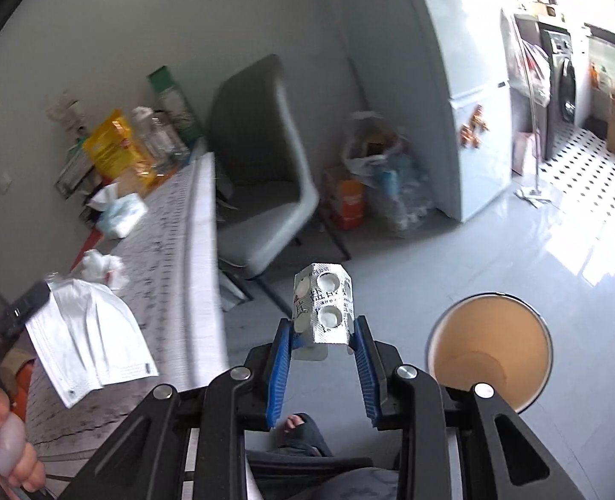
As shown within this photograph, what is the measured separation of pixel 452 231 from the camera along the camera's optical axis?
1.053 m

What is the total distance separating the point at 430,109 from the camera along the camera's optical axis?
784mm

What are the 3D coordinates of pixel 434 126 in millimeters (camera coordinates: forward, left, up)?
(829, -475, 471)

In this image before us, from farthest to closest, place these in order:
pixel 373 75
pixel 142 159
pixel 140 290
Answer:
1. pixel 373 75
2. pixel 142 159
3. pixel 140 290

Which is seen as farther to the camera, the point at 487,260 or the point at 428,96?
the point at 487,260

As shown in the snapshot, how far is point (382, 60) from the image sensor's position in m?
0.806

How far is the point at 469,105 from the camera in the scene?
27.60 inches

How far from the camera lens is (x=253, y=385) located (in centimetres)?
7.6

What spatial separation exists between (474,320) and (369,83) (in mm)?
1057

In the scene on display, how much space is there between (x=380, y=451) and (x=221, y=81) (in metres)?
1.487

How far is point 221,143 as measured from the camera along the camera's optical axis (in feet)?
3.260

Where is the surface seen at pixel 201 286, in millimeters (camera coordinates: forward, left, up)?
(252, 109, -36)

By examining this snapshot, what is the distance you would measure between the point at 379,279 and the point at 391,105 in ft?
2.495

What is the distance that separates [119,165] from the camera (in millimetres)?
672

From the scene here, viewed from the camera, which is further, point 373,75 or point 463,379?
point 373,75

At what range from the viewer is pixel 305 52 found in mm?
917

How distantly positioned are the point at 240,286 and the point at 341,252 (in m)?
0.522

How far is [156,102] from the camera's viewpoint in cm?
84.0

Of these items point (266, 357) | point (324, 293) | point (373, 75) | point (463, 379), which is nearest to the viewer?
point (266, 357)

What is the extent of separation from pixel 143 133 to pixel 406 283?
1.075 m

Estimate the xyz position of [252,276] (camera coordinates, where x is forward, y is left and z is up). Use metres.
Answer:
(0.779, 0.166, -0.079)

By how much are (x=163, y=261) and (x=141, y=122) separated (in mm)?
567

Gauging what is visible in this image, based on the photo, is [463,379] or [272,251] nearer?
[463,379]
